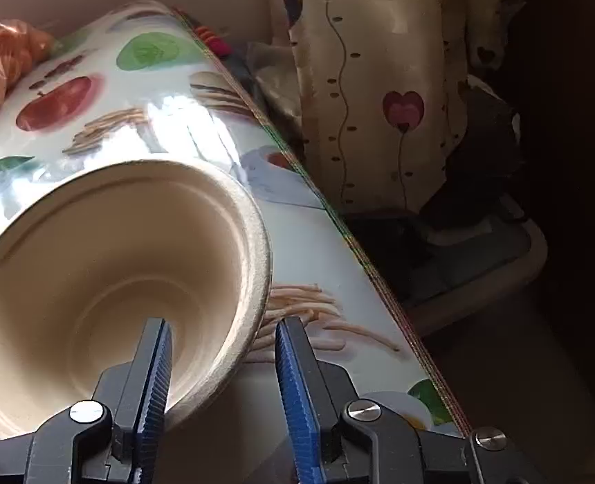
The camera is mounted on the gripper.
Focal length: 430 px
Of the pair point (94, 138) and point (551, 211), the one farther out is point (551, 211).
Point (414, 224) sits 610 mm from the camera.
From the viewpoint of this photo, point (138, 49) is 357 mm away.
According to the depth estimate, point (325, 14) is 361 mm from the camera.
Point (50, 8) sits 457 mm from the camera.
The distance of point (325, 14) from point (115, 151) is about 237 mm.
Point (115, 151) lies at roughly 259 mm from the camera.
